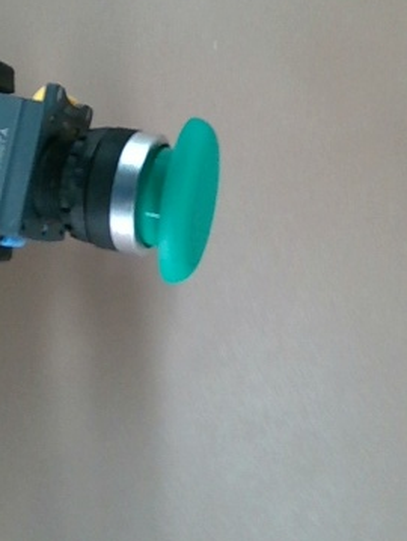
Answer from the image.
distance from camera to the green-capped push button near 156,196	134 mm
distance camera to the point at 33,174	132 mm
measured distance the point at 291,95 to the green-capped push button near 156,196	190 mm
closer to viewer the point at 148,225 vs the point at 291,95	the point at 148,225
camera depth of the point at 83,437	274 mm
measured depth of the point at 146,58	302 mm
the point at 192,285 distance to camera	285 mm
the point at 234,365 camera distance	279 mm
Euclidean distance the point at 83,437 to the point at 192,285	85 mm
